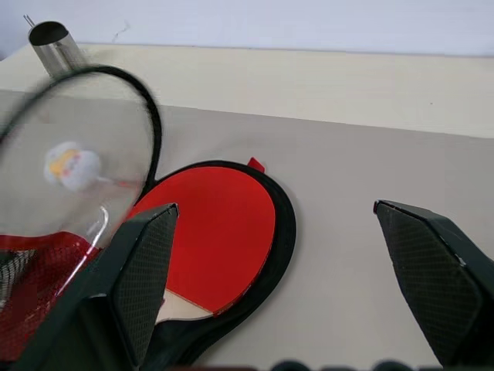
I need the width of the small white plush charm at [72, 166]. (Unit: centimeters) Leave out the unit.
6.8
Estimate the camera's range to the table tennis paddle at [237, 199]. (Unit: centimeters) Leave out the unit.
31.7
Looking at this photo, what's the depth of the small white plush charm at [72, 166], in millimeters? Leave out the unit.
356
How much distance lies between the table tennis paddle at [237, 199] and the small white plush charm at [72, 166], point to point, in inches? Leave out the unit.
8.0
